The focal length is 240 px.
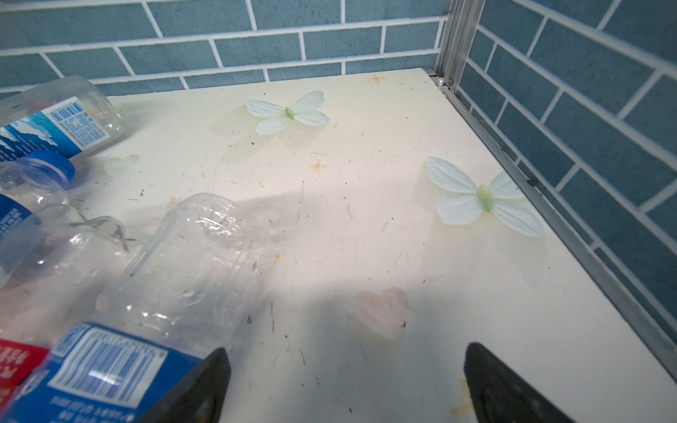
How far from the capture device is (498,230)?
0.654ft

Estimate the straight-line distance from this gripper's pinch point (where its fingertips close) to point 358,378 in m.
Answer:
0.057

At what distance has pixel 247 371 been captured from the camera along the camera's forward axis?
0.463ft

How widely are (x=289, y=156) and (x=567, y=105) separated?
291 millimetres

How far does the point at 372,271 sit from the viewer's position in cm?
17.8

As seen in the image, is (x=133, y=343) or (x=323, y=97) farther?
(x=323, y=97)

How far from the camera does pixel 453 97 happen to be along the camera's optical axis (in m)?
0.351

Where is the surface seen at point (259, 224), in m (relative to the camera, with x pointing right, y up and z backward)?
(-0.072, -0.002, -0.204)

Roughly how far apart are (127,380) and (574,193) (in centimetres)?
37.0

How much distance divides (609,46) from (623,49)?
13mm

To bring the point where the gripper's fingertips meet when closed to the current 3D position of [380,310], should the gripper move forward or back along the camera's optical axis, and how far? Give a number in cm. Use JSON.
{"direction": "forward", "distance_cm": 6.7}

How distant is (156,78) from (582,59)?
53.0 cm

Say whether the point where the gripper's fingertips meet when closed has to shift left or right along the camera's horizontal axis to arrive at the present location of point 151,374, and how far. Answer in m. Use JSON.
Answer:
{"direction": "left", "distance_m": 0.074}

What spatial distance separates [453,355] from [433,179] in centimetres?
14.7

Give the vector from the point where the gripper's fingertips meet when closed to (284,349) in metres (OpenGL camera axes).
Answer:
(-0.036, -0.024, -0.054)

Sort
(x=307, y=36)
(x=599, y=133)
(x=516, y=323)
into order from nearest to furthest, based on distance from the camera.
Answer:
(x=516, y=323) → (x=599, y=133) → (x=307, y=36)

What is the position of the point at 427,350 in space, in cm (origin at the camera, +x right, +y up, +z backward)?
(5.1, -7.4, -14.7)

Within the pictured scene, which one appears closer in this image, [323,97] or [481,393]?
[481,393]

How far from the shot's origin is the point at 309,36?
35.3cm

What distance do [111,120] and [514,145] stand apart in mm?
481

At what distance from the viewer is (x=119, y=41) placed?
12.63 inches

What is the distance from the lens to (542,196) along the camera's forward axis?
28.5 centimetres

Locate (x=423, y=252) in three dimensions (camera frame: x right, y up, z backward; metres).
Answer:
(0.062, -0.023, -0.187)

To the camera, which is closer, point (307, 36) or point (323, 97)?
point (323, 97)

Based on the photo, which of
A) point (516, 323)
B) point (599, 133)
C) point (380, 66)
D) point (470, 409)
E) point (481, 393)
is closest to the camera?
point (481, 393)

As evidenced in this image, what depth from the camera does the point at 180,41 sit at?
33.2 centimetres

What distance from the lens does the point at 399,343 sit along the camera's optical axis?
0.490ft
